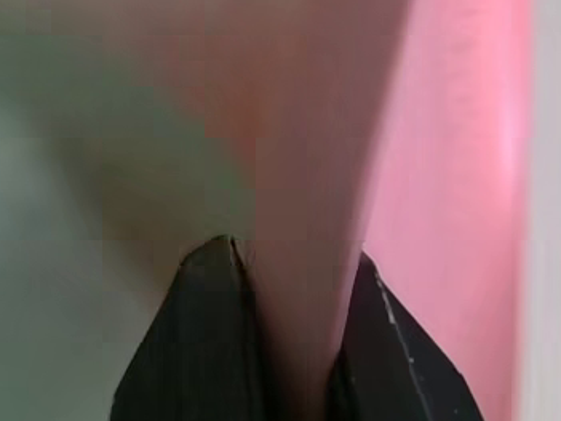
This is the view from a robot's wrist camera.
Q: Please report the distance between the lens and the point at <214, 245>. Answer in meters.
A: 0.079 m.
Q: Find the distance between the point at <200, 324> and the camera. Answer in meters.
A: 0.066 m.
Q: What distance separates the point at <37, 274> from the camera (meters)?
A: 0.121 m.
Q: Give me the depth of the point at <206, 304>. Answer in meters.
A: 0.068 m.
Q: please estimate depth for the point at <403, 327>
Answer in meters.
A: 0.068 m.
